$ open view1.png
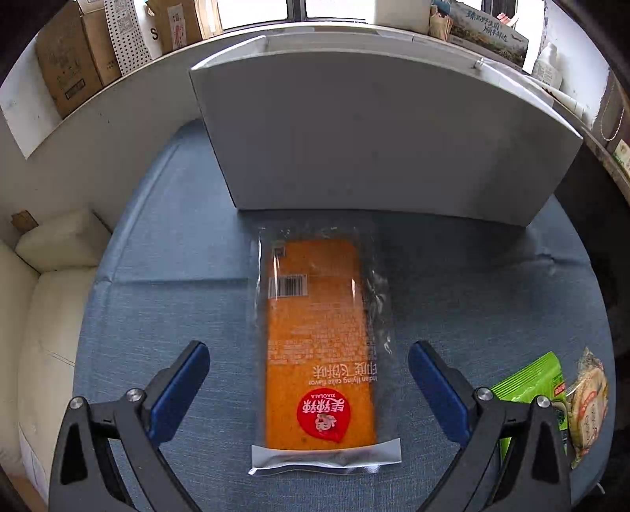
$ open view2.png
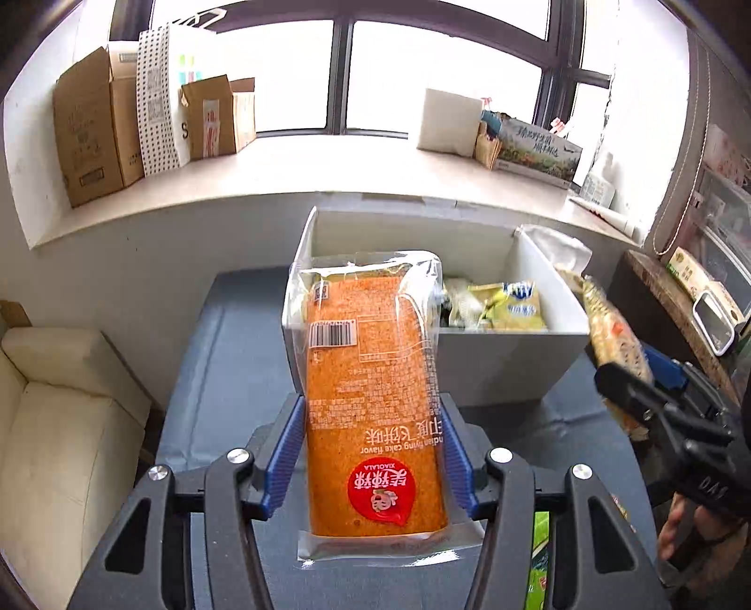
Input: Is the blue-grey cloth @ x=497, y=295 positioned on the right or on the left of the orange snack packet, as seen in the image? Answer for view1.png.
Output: right
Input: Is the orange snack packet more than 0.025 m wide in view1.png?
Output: yes
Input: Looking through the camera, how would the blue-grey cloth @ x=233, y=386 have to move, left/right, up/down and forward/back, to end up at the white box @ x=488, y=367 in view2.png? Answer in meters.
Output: right 0.259, then up 0.029, then back 0.046
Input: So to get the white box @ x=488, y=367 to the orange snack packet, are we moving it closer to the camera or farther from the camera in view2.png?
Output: closer
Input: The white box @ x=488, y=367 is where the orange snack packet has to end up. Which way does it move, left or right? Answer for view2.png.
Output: right
